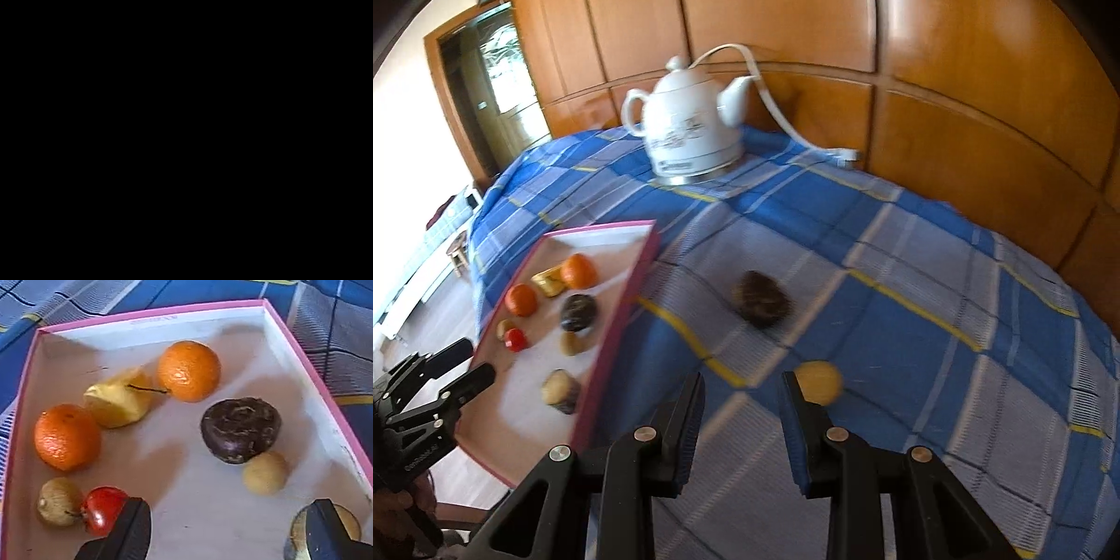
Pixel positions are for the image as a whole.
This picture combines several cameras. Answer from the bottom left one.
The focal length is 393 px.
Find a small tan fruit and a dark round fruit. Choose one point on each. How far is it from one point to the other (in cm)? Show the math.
Small tan fruit: at (265, 473), depth ≈ 20.0 cm
Dark round fruit: at (240, 430), depth ≈ 21.4 cm
Difference across the image ≈ 2.5 cm
Depth difference = 21.4 - 20.0 = 1.4 cm
Total distance = √(difference across the image² + depth difference²) = √(2.5² + 1.4²) = 2.9 cm
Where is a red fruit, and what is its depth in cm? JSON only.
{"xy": [104, 508], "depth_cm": 17.8}
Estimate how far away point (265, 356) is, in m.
0.299
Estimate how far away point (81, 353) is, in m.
0.296
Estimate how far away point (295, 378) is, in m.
0.268
